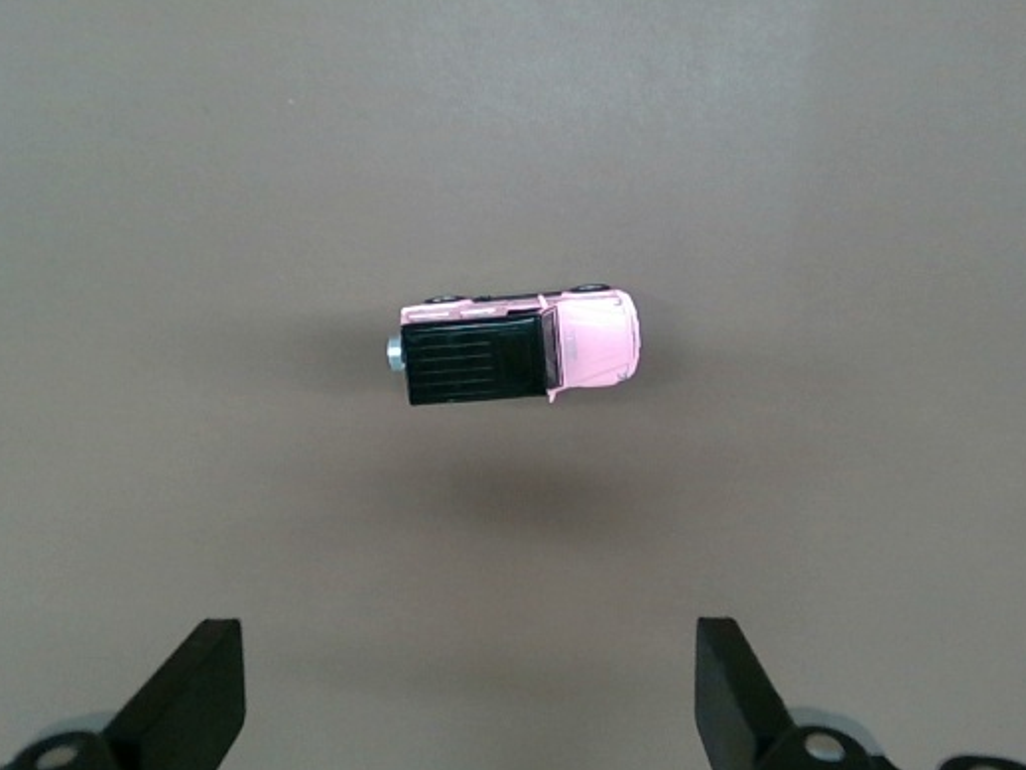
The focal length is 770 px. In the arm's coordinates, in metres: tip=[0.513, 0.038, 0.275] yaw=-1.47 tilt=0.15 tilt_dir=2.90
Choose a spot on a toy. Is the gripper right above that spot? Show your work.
Toy: pixel (542, 342)
Going straight down, the gripper lands at: (522, 360)
Error right in the picture ~ 0.010 m
Error up in the picture ~ 0.010 m
Picture right, in the arm's axes = (cos(yaw), sin(yaw)) = (cos(-1.47), sin(-1.47)) = (0.101, -0.995)
Picture up, in the arm's axes = (-sin(yaw), cos(yaw)) = (0.995, 0.101)
Move = error right * picture right + error up * picture up = 0.010 * (0.101, -0.995) + 0.010 * (0.995, 0.101) = (0.011, -0.009) m
Goal = tip + move = (0.513, 0.038) + (0.011, -0.009) = (0.524, 0.029) m
Length of the move = sqrt(0.011**2 + (-0.009)**2) = 0.014 m
Lined up (within 0.02 m)? 0.014 < 0.02, so yes
